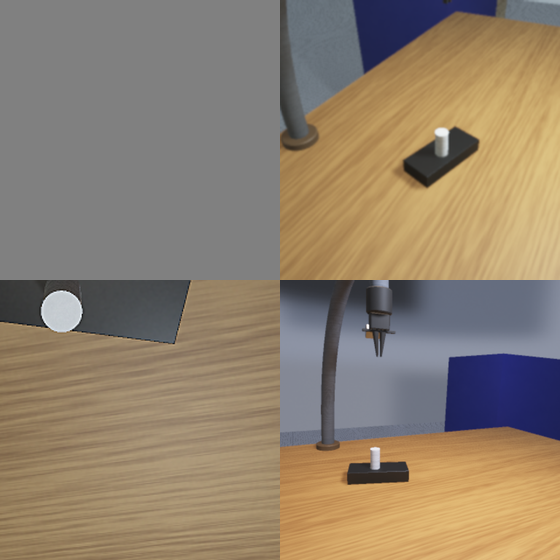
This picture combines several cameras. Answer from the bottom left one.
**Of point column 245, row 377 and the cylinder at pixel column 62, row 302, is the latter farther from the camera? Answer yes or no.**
No.

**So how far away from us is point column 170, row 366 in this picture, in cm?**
45.1

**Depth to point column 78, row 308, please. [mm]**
322

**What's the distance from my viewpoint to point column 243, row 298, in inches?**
16.9

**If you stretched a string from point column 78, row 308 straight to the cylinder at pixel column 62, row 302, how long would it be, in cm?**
1.1

